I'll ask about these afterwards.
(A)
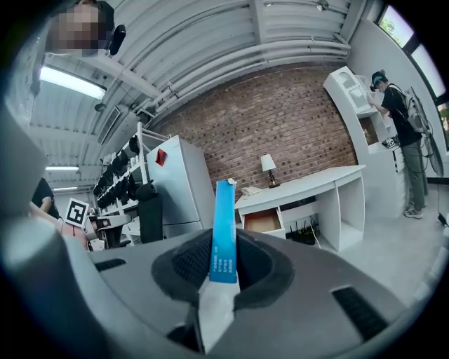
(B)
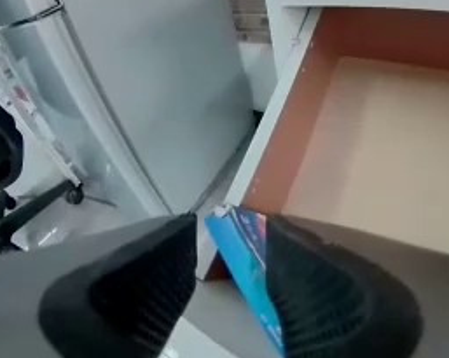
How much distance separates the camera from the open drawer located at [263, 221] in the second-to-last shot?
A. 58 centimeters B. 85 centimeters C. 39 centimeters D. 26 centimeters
B. 85 centimeters
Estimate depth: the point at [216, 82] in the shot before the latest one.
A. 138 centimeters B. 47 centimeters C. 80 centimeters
A. 138 centimeters
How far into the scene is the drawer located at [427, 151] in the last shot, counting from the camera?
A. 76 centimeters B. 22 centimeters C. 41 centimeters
B. 22 centimeters
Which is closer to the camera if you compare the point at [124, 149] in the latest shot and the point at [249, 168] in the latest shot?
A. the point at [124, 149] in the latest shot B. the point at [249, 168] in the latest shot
B. the point at [249, 168] in the latest shot
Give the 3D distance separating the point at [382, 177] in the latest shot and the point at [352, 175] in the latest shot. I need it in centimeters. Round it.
3 centimeters.
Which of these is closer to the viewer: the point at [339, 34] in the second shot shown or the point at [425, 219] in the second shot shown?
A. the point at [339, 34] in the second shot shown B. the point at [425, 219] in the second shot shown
B. the point at [425, 219] in the second shot shown
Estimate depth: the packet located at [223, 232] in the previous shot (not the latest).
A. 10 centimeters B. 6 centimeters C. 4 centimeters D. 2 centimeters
A. 10 centimeters
